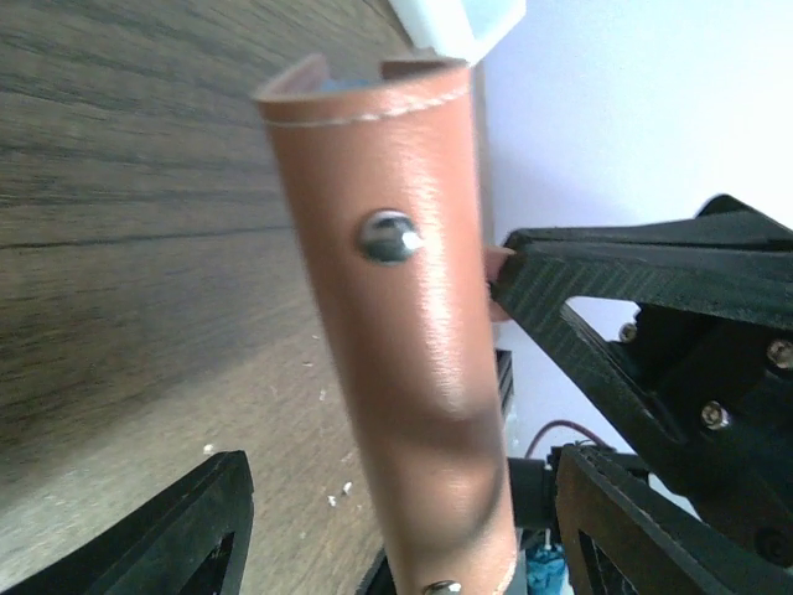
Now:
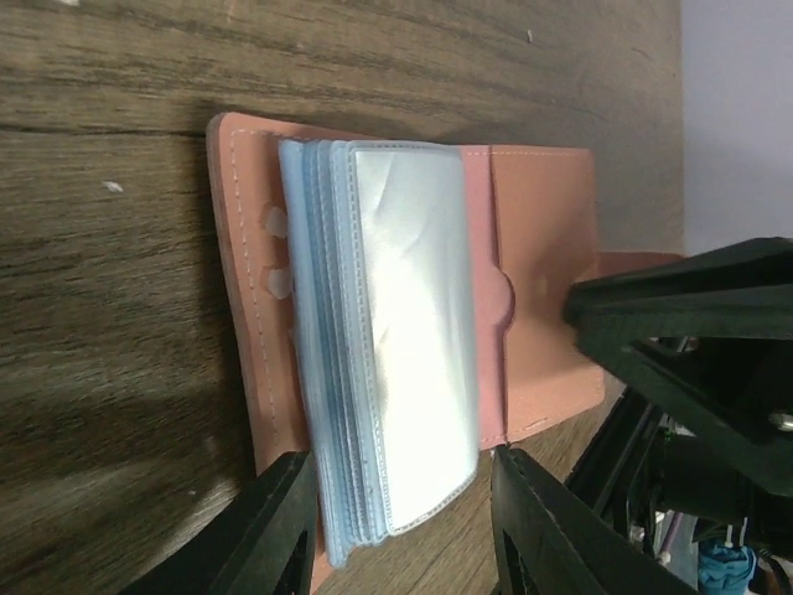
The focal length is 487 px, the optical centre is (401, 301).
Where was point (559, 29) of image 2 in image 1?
hidden
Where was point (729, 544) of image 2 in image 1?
[548, 547]
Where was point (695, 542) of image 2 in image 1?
[522, 550]
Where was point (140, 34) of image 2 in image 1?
out of view
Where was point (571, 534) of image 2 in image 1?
on the gripper
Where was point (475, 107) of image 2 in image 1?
hidden
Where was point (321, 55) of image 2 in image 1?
[162, 162]
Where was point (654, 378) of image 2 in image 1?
moved
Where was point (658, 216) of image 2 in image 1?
hidden
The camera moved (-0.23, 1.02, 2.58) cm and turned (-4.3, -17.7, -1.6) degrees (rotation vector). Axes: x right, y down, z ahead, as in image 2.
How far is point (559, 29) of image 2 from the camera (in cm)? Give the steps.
Same point in image 1: hidden, so can't triangulate
Estimated depth: about 24.4 cm
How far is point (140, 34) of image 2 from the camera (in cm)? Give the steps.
Same point in image 1: out of view, so can't triangulate
Estimated depth: about 8.5 cm
